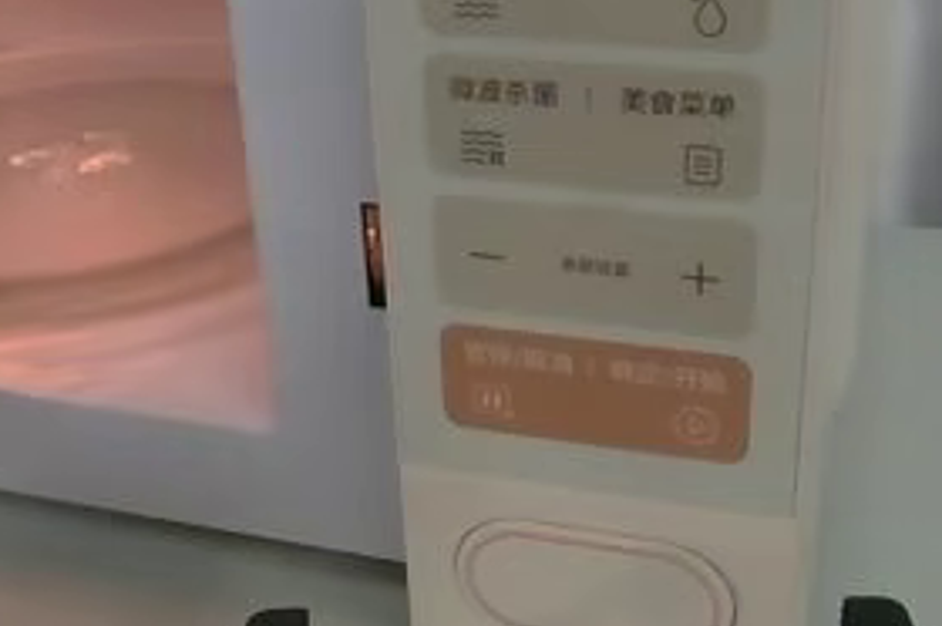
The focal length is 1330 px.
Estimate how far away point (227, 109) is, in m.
0.49
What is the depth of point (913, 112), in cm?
57.5
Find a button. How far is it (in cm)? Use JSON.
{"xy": [587, 583], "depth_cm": 26.6}
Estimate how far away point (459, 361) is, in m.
0.25
